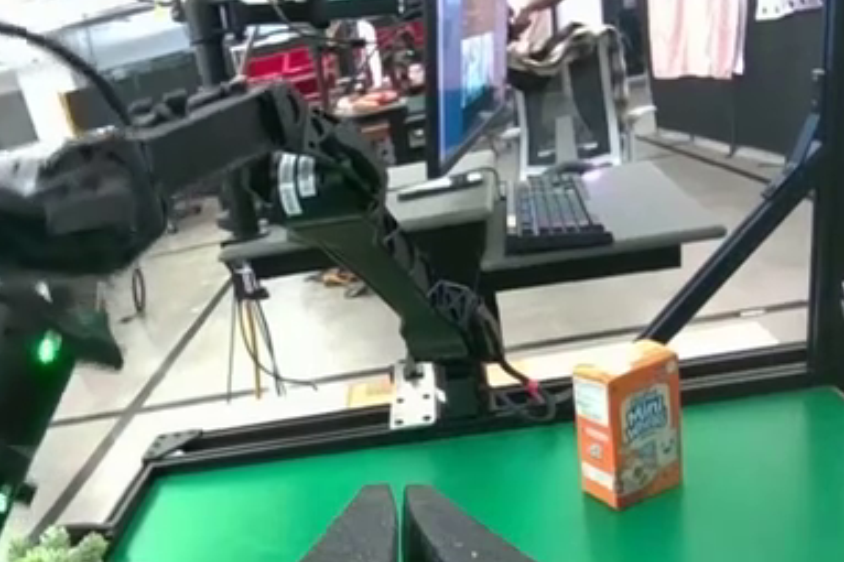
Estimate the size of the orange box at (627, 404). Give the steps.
Actual size ≈ 12.9 cm
Edge pixels: (623, 350), (635, 501)
Apparent size = √((635 - 623)² + (501 - 350)²) = 151 px
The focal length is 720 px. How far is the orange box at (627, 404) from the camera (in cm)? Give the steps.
Distance = focal length · actual size / apparent size = 720 · 12.9 / 151 = 61.5 cm
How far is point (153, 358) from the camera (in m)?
3.922
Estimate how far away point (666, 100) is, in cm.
534.6
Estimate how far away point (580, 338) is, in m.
2.962
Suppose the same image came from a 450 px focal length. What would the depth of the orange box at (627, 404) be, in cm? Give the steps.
Distance = focal length · actual size / apparent size = 450 · 12.9 / 151 = 38.4 cm
